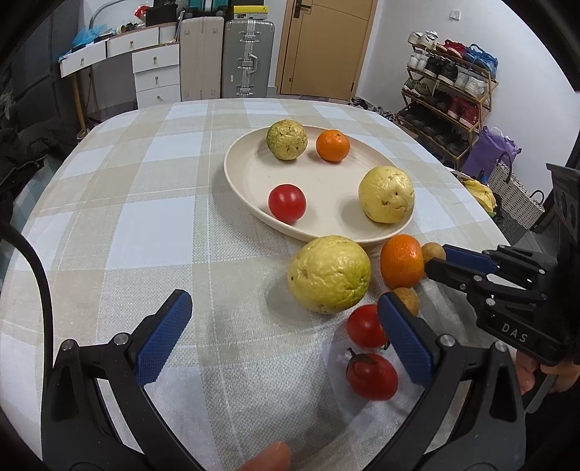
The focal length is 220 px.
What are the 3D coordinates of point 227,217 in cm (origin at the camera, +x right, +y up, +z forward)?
(-5.7, 0.9, 21.9)

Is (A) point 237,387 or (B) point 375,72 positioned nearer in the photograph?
(A) point 237,387

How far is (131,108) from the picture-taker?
1.766 metres

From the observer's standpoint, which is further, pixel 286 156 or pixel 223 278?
pixel 286 156

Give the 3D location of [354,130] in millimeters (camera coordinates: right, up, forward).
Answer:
(150, 205, 429)

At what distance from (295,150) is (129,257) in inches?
9.05

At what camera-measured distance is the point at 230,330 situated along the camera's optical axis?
0.483 feet

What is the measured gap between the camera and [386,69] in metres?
2.150

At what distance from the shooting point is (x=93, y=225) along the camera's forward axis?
184 mm

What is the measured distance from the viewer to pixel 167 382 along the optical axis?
0.110m

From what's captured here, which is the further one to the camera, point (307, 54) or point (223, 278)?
point (307, 54)

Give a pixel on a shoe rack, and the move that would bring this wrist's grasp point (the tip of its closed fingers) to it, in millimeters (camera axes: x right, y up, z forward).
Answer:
(443,86), offset (1434, 1297, 1173)

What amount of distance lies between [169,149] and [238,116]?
0.174 meters

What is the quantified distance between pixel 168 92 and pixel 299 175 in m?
1.999

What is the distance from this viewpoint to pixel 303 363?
137 mm

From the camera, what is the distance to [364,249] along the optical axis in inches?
8.01

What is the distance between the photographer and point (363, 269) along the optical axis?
0.141 meters

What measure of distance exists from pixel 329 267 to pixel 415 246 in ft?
0.287
